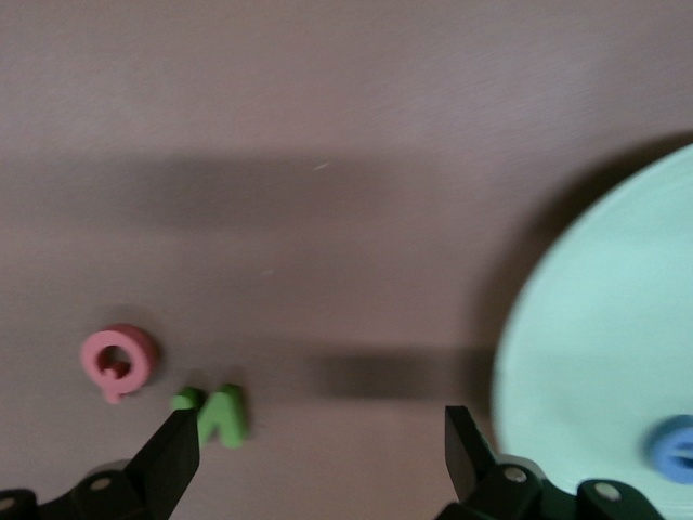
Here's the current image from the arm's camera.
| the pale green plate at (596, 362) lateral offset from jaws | right by 12 cm |
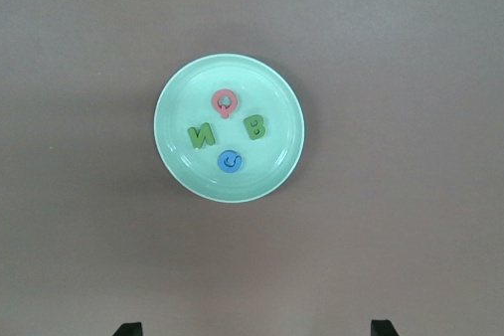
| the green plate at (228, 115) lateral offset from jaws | left by 6 cm |
